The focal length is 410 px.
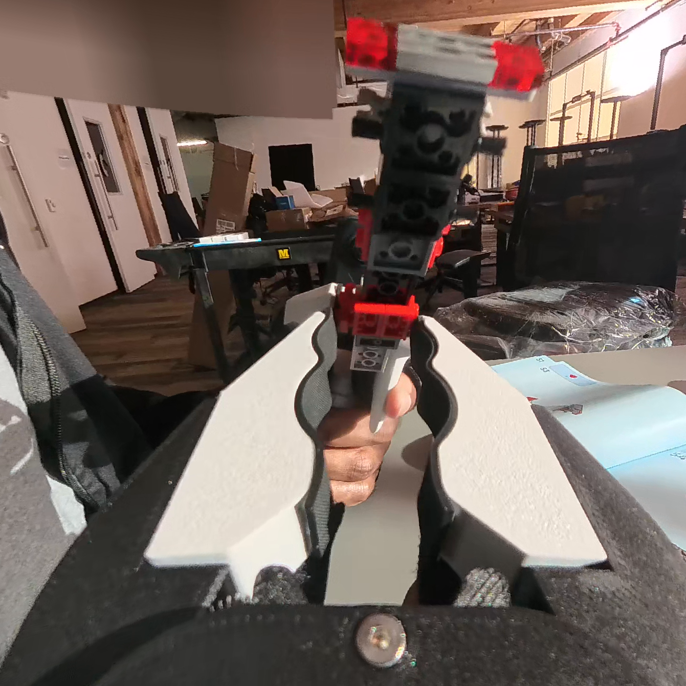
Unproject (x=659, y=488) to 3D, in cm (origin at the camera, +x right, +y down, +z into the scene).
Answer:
(20.1, 9.2, 23.8)

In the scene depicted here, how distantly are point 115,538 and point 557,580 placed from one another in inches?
2.69

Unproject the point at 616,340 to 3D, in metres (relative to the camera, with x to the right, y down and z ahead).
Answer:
(0.534, -0.003, 0.748)

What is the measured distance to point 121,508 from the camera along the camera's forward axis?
0.238 ft

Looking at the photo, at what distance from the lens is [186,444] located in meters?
0.09

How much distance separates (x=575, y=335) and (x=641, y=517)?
828 mm

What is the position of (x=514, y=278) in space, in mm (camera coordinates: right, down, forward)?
(572, -211, 1307)

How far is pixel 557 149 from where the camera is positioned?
122.4 centimetres

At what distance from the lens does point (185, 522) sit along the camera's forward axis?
0.228 feet

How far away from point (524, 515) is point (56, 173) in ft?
17.65

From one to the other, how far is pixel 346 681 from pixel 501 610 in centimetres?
2.1

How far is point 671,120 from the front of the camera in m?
3.79

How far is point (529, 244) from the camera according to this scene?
127.7 centimetres

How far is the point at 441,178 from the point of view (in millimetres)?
85

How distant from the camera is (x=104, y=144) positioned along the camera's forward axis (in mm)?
5217

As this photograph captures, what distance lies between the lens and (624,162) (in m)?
1.09
